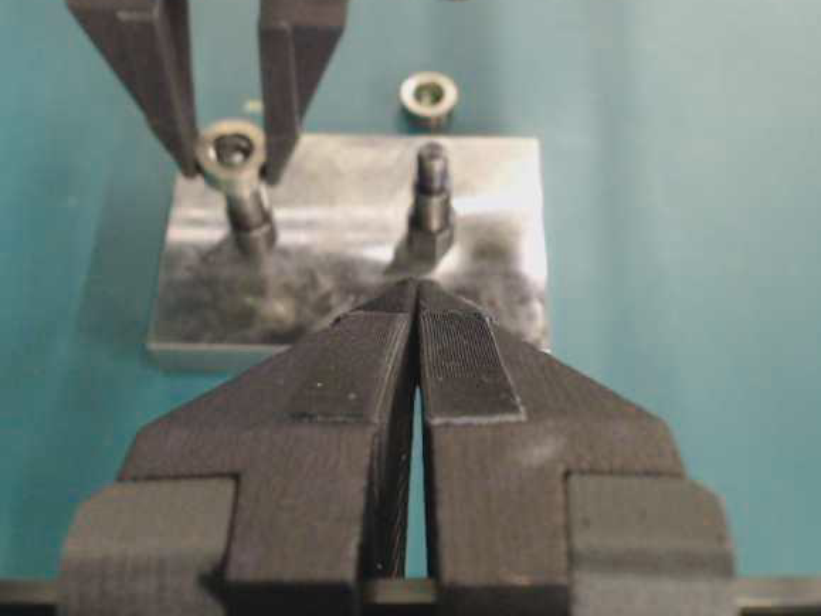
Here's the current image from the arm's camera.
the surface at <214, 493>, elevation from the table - 9.9 inches
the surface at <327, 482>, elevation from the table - 9.9 inches
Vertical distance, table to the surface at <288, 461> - 9.9 inches
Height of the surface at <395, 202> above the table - 0.9 inches
